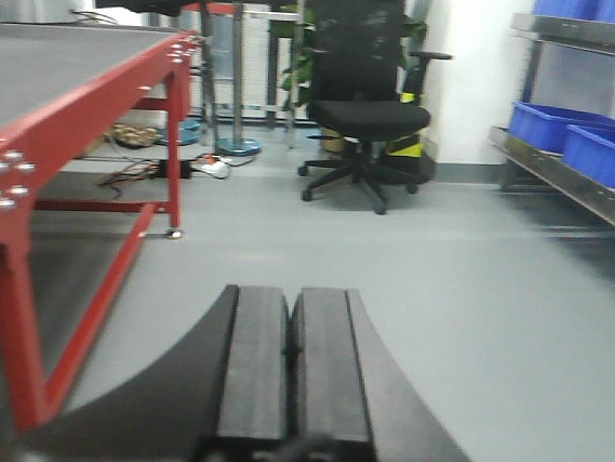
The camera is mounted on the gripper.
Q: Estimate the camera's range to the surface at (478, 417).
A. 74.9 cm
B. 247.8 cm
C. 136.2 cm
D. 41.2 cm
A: C. 136.2 cm
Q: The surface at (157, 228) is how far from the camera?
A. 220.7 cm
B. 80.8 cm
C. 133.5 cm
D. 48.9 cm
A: A. 220.7 cm
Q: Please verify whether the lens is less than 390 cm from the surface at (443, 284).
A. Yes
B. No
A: A. Yes
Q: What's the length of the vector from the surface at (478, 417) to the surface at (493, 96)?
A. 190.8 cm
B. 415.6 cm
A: A. 190.8 cm
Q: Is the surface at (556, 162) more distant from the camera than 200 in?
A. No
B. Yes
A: A. No
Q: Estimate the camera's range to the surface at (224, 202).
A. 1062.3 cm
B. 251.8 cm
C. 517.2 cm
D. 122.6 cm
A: B. 251.8 cm
